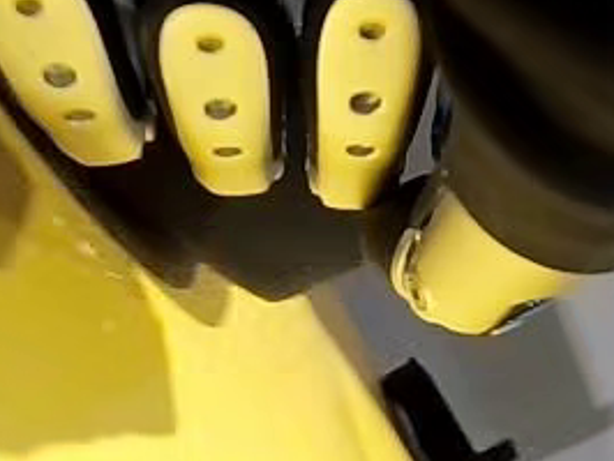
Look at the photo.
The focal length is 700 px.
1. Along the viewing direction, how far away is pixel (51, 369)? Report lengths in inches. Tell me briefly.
Pixel (51, 369) appears at a camera distance of 3.9 in.
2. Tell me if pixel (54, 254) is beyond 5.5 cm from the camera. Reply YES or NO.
YES
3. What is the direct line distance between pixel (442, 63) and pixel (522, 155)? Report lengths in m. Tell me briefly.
The direct distance between pixel (442, 63) and pixel (522, 155) works out to 0.014 m.
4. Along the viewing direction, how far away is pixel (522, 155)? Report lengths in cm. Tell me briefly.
In this image, the depth of pixel (522, 155) is roughly 6.5 cm.
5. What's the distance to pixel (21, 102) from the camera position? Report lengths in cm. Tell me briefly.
In this image, the depth of pixel (21, 102) is roughly 10.4 cm.
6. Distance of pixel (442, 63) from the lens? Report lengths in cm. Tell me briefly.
The depth of pixel (442, 63) is 7.2 cm.
